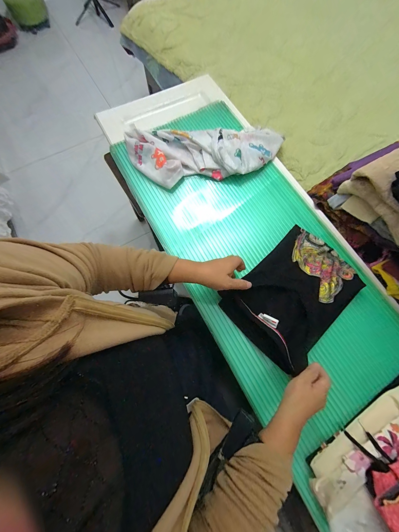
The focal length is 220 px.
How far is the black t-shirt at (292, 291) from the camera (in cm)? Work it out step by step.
Opposite edges: (250, 341), (338, 254)
Real size: about 28.8 cm
Apparent size = sqrt((338 - 250)^2 + (341 - 254)^2) = 124 px
Distance = focal length * real size / apparent size = 220 * 28.8 / 124 = 51.1 cm
